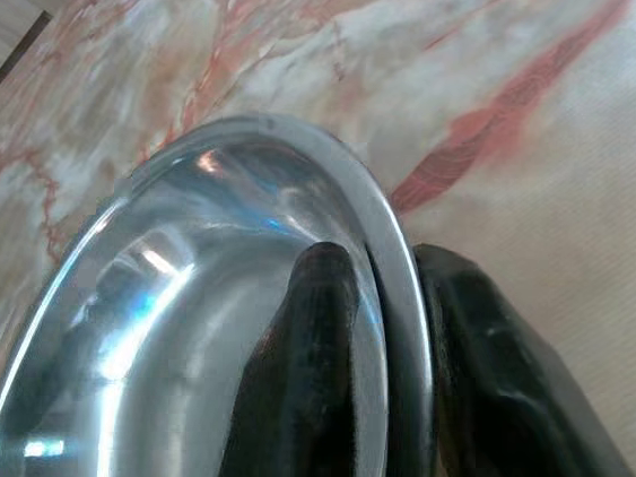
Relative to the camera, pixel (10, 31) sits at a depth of 33.4 inches.
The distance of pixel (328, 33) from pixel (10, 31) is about 35.7 inches.
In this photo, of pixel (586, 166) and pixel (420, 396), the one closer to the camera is pixel (420, 396).
